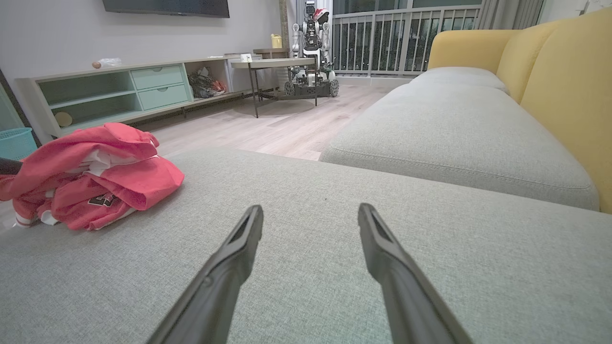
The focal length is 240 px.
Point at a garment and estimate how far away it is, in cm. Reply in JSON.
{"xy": [94, 177], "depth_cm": 25.8}
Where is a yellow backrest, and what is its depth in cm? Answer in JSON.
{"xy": [566, 101], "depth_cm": 64.7}
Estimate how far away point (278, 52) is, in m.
2.945
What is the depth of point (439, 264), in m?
0.189
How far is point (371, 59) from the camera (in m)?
3.683
